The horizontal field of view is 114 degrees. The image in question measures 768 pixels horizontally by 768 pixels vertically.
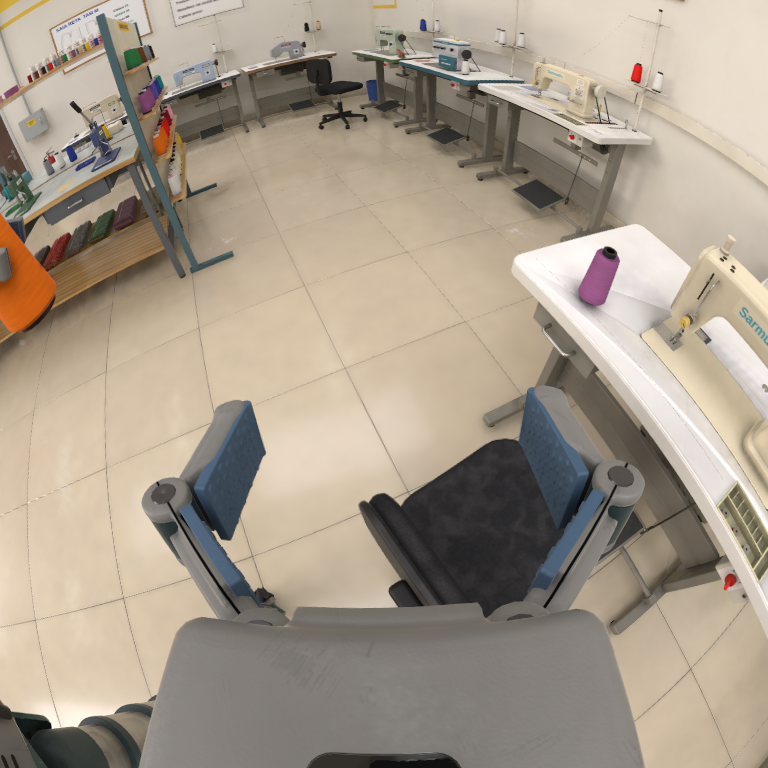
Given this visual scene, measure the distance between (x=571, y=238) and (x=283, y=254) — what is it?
1.74 m

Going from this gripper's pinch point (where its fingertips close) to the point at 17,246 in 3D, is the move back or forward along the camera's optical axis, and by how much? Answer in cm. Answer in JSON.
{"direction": "forward", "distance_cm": 6.8}

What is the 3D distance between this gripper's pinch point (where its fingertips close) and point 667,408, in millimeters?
721

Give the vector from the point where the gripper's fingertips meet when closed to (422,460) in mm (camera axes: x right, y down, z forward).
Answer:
(139, 267, 1254)

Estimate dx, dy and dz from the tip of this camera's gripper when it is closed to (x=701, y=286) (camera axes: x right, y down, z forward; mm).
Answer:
(604, -199, 407)

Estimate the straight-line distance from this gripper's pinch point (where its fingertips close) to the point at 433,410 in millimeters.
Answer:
1385

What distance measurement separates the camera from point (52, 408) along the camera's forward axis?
1603 millimetres

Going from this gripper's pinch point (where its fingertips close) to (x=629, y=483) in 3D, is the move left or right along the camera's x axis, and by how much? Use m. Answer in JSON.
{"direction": "right", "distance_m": 0.061}

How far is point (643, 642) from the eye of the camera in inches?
36.29

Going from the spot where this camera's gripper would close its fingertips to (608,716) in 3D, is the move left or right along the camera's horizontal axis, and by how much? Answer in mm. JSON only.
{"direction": "right", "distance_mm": 28}

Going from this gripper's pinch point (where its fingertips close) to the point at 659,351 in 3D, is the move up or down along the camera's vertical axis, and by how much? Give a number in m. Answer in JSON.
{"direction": "up", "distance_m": 0.083}

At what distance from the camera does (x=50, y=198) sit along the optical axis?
51.83 inches

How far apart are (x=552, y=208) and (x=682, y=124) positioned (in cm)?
105.4

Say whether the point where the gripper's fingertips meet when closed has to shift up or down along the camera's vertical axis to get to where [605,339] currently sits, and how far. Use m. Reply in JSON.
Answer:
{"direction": "up", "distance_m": 0.105}

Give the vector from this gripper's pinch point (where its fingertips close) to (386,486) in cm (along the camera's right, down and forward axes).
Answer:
(0.7, 35.2, 120.4)

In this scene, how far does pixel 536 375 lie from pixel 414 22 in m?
4.05

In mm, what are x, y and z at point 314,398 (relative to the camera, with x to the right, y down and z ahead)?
(-285, 59, 1561)

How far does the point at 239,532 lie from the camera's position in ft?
4.12

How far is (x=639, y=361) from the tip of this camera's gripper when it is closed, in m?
0.75

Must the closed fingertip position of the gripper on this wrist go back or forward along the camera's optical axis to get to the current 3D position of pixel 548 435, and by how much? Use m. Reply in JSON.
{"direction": "back", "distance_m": 0.025}
